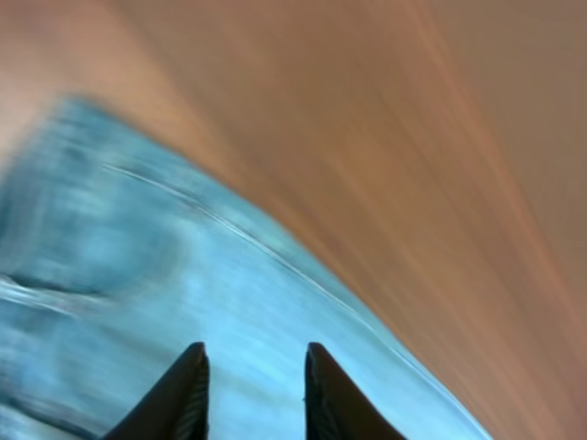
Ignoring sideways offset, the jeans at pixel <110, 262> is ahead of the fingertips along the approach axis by 6.3 inches.
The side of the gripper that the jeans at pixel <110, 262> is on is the left.
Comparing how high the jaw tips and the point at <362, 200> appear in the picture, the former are lower.
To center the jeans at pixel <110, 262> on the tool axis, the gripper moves 4.0 inches left and 2.8 inches down.
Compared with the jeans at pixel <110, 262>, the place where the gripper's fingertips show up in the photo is lower.
